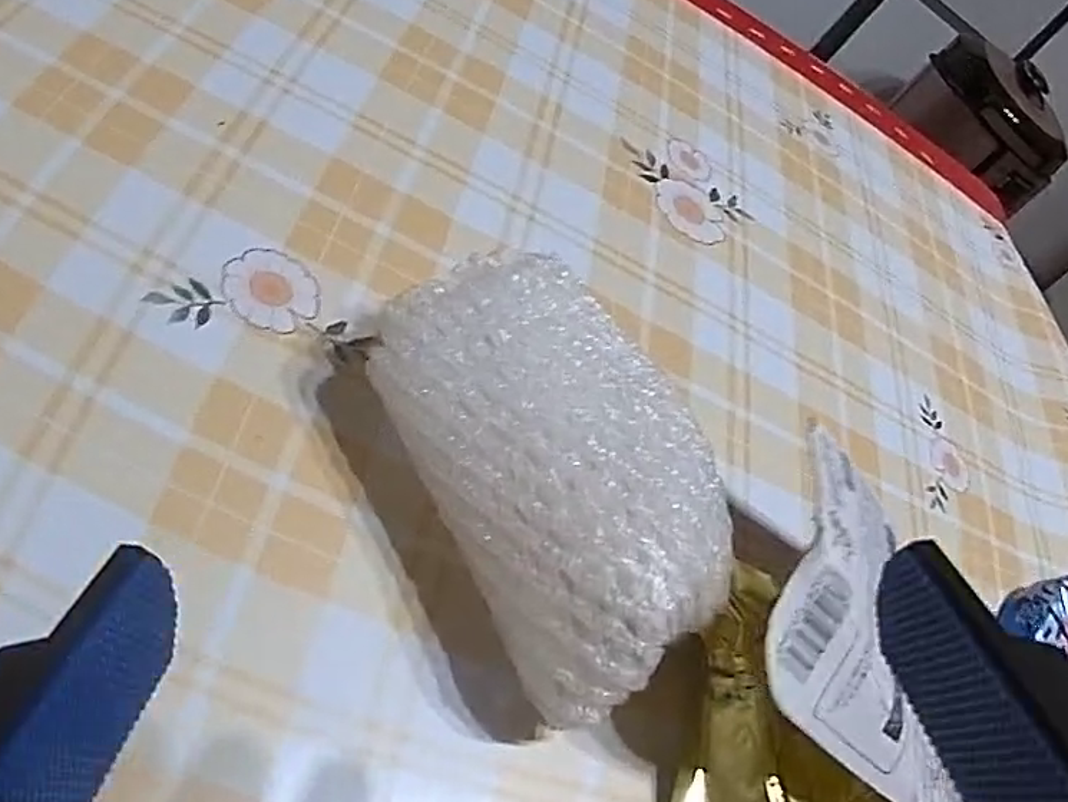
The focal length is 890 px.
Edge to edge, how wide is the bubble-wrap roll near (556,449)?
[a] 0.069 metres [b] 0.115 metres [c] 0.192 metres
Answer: [a]
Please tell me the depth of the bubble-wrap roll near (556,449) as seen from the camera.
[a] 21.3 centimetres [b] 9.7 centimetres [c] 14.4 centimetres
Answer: [a]
